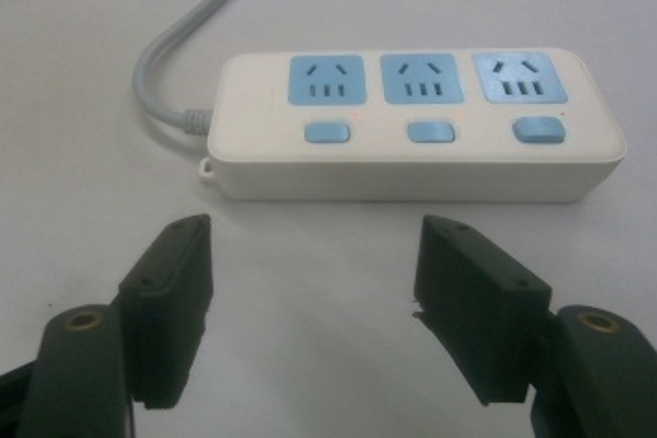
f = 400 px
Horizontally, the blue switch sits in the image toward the right.
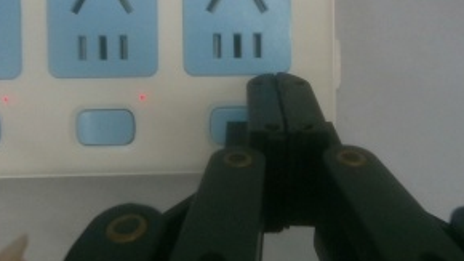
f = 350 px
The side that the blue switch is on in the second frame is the left.
